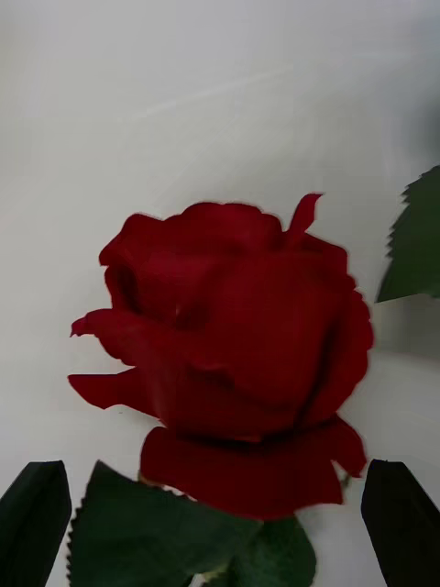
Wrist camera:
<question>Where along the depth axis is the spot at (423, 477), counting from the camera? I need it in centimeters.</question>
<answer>That's 12.6 centimeters.</answer>
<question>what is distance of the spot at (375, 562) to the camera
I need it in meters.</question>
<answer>0.128 meters, roughly.</answer>
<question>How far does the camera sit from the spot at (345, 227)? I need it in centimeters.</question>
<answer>It's 13.3 centimeters away.</answer>
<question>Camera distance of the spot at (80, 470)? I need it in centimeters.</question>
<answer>About 14.2 centimeters from the camera.</answer>
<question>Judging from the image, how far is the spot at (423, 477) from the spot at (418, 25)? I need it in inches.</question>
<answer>Approximately 6.5 inches.</answer>
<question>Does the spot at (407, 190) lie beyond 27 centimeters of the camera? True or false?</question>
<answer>false</answer>
